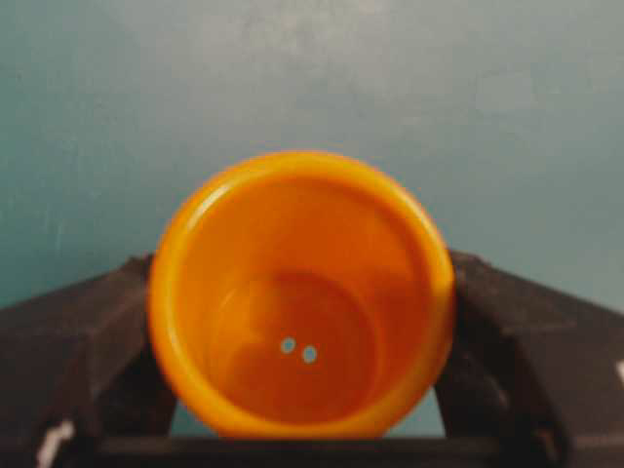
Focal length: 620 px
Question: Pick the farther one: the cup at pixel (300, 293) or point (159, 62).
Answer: Point (159, 62)

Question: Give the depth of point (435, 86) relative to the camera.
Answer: 25.0 centimeters

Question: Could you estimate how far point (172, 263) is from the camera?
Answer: 12.0 centimeters

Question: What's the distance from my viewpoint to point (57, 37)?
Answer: 25.7 centimeters

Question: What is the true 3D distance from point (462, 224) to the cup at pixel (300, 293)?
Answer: 8.8 centimeters

